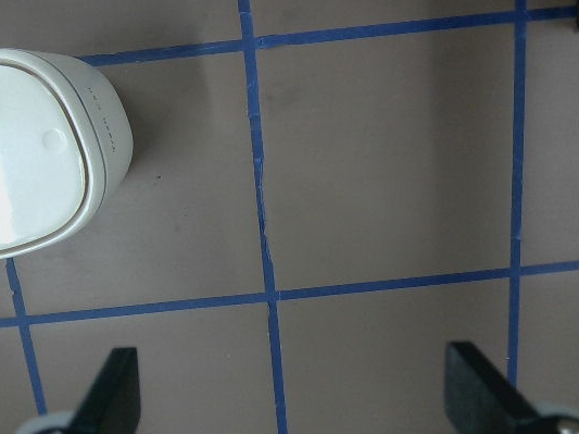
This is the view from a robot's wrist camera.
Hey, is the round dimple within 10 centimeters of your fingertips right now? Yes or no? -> No.
